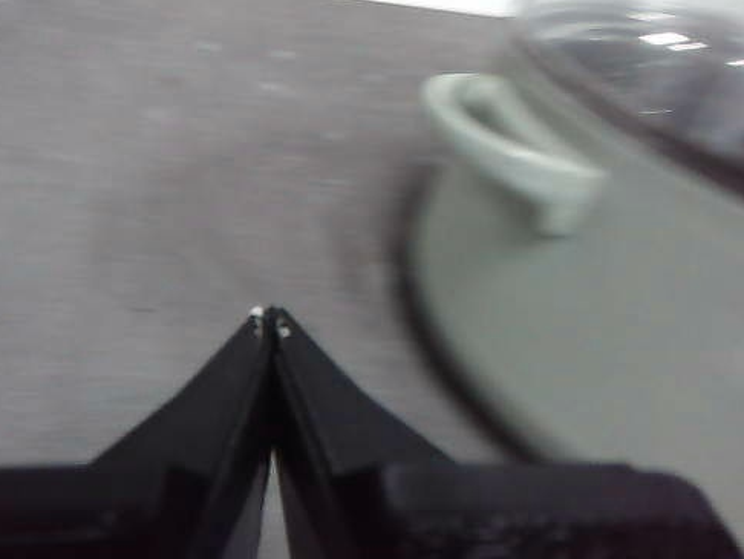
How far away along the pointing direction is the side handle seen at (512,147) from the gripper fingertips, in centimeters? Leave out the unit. 9.0
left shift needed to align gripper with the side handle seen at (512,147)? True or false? false
